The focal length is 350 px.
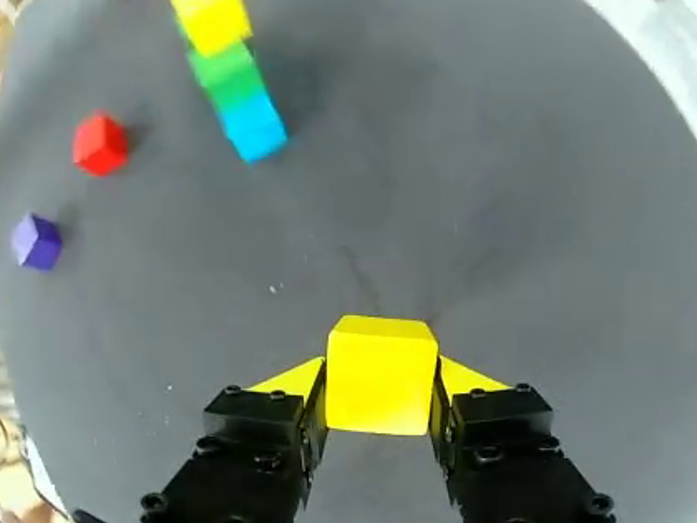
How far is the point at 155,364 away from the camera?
0.192 m

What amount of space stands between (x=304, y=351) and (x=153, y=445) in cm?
13.0

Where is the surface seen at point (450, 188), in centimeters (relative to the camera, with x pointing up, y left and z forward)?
(4.3, -6.0, 19.8)

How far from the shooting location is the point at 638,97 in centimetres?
19.9

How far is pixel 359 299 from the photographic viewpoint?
0.191 meters

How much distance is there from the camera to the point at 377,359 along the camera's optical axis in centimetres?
9.9

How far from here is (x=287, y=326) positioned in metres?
0.192

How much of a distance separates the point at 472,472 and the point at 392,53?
0.245m

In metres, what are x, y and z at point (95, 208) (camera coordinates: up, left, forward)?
(0.035, 0.193, 0.213)

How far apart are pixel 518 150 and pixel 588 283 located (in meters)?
0.097

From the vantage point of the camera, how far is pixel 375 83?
21.2 cm

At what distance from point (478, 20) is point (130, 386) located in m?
0.371

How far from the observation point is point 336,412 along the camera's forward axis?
0.331ft

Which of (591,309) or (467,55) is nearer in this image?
(591,309)

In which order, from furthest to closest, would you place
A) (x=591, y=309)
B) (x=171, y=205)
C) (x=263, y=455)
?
1. (x=171, y=205)
2. (x=591, y=309)
3. (x=263, y=455)

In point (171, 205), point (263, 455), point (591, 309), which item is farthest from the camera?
point (171, 205)

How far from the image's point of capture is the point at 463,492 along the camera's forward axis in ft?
0.191

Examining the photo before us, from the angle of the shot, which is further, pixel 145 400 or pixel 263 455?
pixel 145 400

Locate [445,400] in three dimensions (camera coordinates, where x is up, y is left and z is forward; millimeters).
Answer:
(-38, -25, 88)

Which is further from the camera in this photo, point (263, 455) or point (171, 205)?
point (171, 205)

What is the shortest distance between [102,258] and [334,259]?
0.557ft

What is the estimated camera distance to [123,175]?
0.707ft

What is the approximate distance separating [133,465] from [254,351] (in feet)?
0.452
